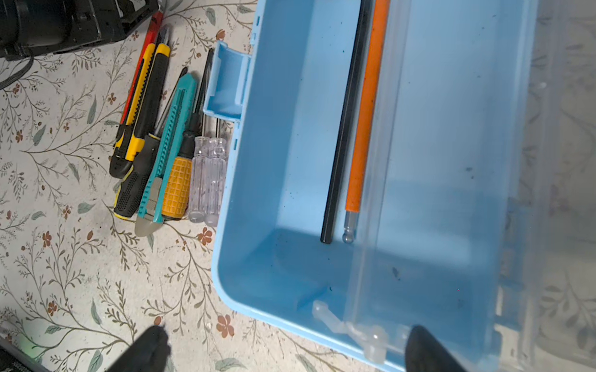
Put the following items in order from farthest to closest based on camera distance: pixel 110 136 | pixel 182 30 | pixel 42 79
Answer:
pixel 42 79 > pixel 110 136 > pixel 182 30

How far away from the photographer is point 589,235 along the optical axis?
191mm

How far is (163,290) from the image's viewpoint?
0.313m

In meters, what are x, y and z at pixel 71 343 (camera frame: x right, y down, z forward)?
(-0.250, 0.161, 0.359)

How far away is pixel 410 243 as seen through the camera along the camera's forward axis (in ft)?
0.743

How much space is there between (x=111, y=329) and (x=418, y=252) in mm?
310

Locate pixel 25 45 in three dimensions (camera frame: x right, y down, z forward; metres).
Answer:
(-0.201, -0.098, 0.224)

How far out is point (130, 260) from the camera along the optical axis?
0.335 metres

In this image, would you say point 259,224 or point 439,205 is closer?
point 439,205

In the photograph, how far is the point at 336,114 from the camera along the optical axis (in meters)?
0.255

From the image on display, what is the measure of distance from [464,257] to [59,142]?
0.467m

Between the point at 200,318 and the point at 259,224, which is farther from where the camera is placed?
the point at 200,318

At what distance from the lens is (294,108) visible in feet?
0.874

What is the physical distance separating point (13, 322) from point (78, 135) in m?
0.236

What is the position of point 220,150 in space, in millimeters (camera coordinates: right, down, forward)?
(-73, -32, 296)

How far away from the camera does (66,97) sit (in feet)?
1.339

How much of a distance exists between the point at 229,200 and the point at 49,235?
327mm

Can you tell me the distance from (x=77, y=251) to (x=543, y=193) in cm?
44.2

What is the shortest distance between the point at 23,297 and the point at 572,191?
0.562 m

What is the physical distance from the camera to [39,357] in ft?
1.242

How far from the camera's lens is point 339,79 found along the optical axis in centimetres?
25.6

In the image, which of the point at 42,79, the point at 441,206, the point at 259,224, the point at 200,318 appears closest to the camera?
the point at 441,206

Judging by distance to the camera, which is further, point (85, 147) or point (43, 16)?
point (85, 147)
